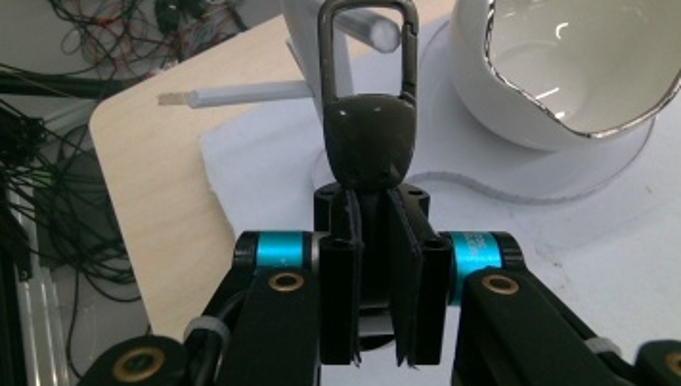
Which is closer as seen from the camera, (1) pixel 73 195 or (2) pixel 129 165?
(2) pixel 129 165

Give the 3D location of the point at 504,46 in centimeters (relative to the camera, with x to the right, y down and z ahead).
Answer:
(11.7, -10.5, 30.1)

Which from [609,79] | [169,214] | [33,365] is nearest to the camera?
[609,79]

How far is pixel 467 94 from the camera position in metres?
0.256

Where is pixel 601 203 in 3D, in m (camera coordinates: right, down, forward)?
(0.180, 0.007, 0.290)

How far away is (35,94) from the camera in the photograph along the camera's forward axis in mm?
903

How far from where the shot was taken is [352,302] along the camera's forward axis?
0.271ft

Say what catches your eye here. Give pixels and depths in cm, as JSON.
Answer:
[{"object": "dark clip", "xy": [368, 111], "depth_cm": 10.4}]

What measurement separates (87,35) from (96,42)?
0.047 metres

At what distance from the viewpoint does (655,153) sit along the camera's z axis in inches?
11.67

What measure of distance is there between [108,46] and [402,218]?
135.9 cm

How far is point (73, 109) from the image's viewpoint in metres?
1.066

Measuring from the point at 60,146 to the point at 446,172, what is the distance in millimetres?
1110

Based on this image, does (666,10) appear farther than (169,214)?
No

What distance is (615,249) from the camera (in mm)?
280

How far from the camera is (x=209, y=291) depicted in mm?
310

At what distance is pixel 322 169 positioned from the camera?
0.987 feet

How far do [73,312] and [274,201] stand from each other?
90.7cm
